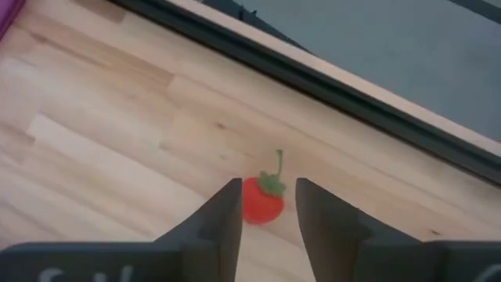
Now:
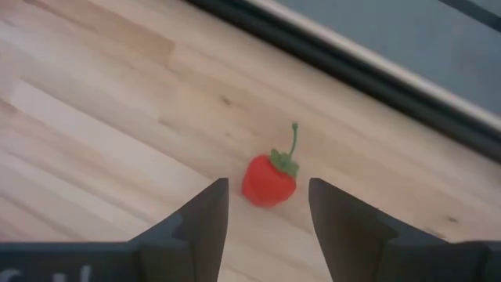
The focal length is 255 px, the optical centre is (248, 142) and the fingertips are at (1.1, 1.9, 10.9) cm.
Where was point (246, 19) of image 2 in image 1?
[239, 51]
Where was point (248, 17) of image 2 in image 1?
[241, 50]
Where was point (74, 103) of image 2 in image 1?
[84, 132]
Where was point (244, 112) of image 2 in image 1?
[237, 136]
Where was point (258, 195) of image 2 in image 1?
[250, 214]
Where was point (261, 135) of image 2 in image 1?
[253, 157]
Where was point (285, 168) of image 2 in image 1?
[272, 189]
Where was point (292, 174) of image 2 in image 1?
[278, 195]
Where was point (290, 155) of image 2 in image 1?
[278, 177]
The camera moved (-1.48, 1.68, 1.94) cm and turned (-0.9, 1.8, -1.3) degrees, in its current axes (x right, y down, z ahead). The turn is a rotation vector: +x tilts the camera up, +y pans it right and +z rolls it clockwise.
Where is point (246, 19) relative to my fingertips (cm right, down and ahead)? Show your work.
Same point in image 1: (239, 51)
Lens distortion: small
With the camera's turn undone = (239, 51) rotated by (0.9, -1.8, 1.3) degrees = (233, 46)
Disparity in y = 46 - 19 = 27 px
Pixels from centre = 46 - 142 = -96 px
Depth = (focal length × move down - pixels from centre × move ahead) / disparity = (255 × 1.68 - (-96) × 1.94) / 27 = (428.4 - (-186.24)) / 27 = 614.64 / 27 = 22.8 cm
Right of the camera = (x - centre x) × depth / focal length = (246 - 248) × 22.8 / 255 = -0.2 cm
Down from the camera = (y - centre y) × depth / focal length = (19 - 142) × 22.8 / 255 = -11.0 cm
Offset = (right, down, depth) - fingertips = (-0.2, -11.0, 22.8) - (1.1, 1.9, 10.9) = (-1.3, -12.9, 11.9) cm
Is that point where the fingertips would close? no
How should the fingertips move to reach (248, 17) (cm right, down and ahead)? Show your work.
Same point in image 1: (241, 50)
Lens distortion: small
With the camera's turn undone = (241, 50) rotated by (0.9, -1.8, 1.3) degrees = (235, 45)
Disparity in y = 45 - 17 = 28 px
Pixels from centre = 45 - 142 = -97 px
Depth = (focal length × move down - pixels from centre × move ahead) / disparity = (255 × 1.68 - (-97) × 1.94) / 28 = (428.4 - (-188.18)) / 28 = 616.58 / 28 = 22.0 cm
Right of the camera = (x - centre x) × depth / focal length = (248 - 248) × 22.0 / 255 = 0.0 cm
Down from the camera = (y - centre y) × depth / focal length = (17 - 142) × 22.0 / 255 = -10.8 cm
Offset = (right, down, depth) - fingertips = (0.0, -10.8, 22.0) - (1.1, 1.9, 10.9) = (-1.1, -12.7, 11.1) cm
Is that point where the fingertips would close? no
